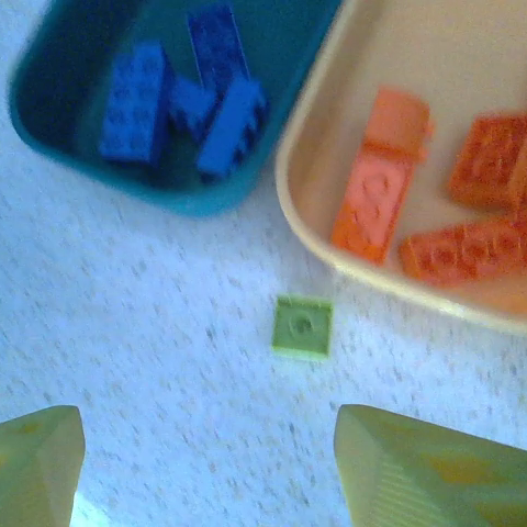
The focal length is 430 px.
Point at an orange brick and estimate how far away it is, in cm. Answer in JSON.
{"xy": [500, 246], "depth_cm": 22.5}
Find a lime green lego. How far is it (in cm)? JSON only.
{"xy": [302, 318], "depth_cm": 23.7}
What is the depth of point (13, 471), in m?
0.06
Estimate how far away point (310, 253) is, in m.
0.27
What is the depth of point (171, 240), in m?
0.28
